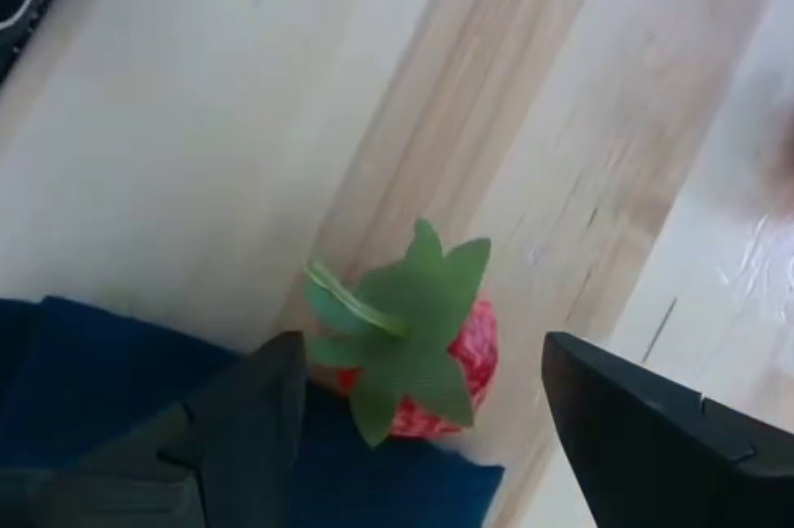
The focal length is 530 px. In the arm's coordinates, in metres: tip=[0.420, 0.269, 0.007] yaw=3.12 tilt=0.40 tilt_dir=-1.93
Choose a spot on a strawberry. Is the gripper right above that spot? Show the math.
Strawberry: at (416, 351)
Going straight down, the gripper lands at: (440, 355)
Offset right in the image ≈ -0.005 m
Offset up in the image ≈ 0.001 m
Image right, in the arm's axes = (cos(yaw), sin(yaw)) = (cos(3.12), sin(3.12)) = (-1.000, 0.022)
Image up, in the arm's axes = (-sin(yaw), cos(yaw)) = (-0.022, -1.000)
Move = offset right × image right + offset up × image up = -0.005 × (-1.000, 0.022) + 0.001 × (-0.022, -1.000) = (0.005, -0.001) m
New position = tip + move = (0.420, 0.269) + (0.005, -0.001) = (0.425, 0.268) m
Distance to move = √(0.005² + (-0.001)²) = 0.005 m
Lined up (within 0.02 m)? 0.005 < 0.02, so yes
